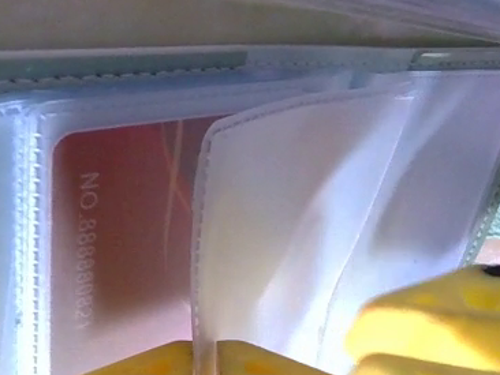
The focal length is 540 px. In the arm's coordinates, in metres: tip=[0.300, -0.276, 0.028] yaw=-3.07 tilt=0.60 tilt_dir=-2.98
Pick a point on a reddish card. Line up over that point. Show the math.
Reddish card: at (119, 235)
Spot straight below the gripper: (196, 321)
Offset right in the picture ≈ -0.013 m
Offset up in the picture ≈ 0.023 m
Picture right, in the arm's axes = (cos(yaw), sin(yaw)) = (cos(-3.07), sin(-3.07)) = (-0.997, -0.072)
Picture up, in the arm's axes = (-sin(yaw), cos(yaw)) = (0.072, -0.997)
Move = offset right × picture right + offset up × picture up = -0.013 × (-0.997, -0.072) + 0.023 × (0.072, -0.997) = (0.015, -0.022) m
New position = tip + move = (0.300, -0.276) + (0.015, -0.022) = (0.315, -0.298) m
Distance to move = √(0.015² + (-0.022)²) = 0.027 m
Lined up to begin with (within 0.02 m)? 0.027 ≥ 0.02, so no
